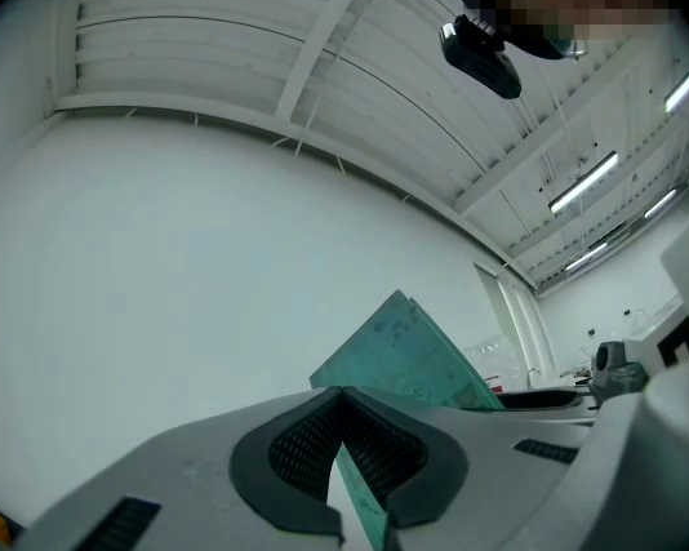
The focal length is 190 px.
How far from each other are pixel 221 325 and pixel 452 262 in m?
1.678

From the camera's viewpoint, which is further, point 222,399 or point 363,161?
point 363,161

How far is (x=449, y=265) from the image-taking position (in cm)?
149.0

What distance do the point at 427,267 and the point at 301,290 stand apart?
92.5 centimetres

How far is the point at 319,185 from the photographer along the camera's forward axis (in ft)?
3.670

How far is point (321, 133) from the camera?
1.223 metres

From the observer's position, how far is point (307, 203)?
3.167 feet

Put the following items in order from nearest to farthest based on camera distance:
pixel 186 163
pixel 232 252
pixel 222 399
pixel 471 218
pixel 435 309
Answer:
1. pixel 222 399
2. pixel 232 252
3. pixel 186 163
4. pixel 435 309
5. pixel 471 218

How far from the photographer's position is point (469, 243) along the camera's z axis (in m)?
2.195

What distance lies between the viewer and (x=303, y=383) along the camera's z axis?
1.683 ft

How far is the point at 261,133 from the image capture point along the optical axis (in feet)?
3.667

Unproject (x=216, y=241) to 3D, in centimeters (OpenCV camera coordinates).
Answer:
(-44.6, -12.4, 60.1)

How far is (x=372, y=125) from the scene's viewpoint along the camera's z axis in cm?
122.9

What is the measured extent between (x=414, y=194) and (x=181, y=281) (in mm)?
1689

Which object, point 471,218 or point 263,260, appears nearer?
point 263,260

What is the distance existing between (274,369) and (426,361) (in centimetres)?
48.8

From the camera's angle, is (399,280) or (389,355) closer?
(389,355)

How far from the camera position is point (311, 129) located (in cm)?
111.0

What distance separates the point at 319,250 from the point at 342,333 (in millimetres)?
365

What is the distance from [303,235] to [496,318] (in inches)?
71.90

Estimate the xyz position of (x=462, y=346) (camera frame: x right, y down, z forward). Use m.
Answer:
(0.708, 0.411, 1.020)

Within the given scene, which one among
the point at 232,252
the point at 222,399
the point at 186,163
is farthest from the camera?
the point at 186,163

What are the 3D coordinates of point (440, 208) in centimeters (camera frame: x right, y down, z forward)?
(89.9, -63.8, 170.3)
